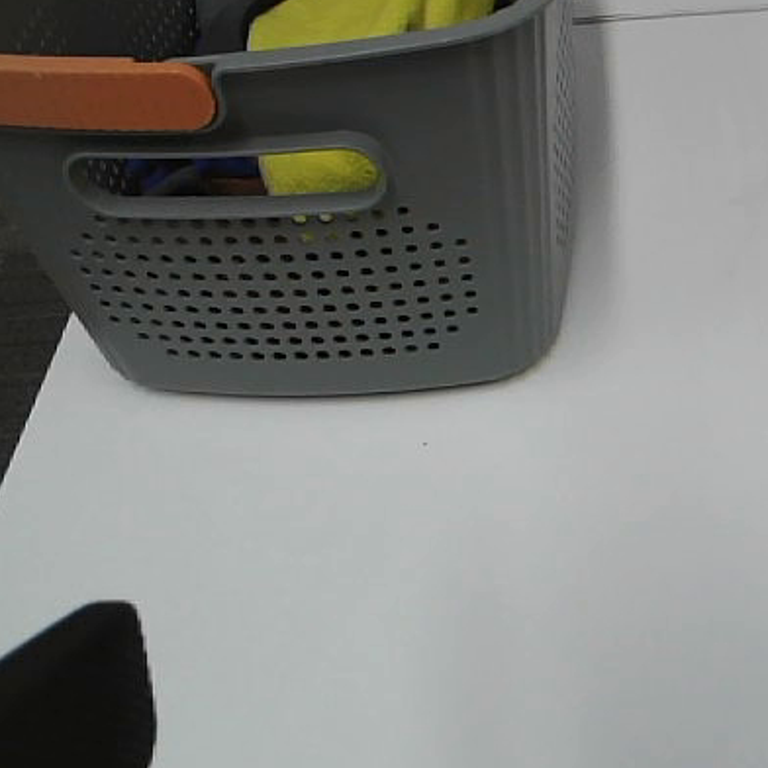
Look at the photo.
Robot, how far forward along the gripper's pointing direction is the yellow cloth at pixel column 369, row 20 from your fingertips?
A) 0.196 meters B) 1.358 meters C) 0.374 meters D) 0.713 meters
C) 0.374 meters
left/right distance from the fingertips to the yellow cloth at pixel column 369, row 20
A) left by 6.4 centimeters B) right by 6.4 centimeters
A) left by 6.4 centimeters
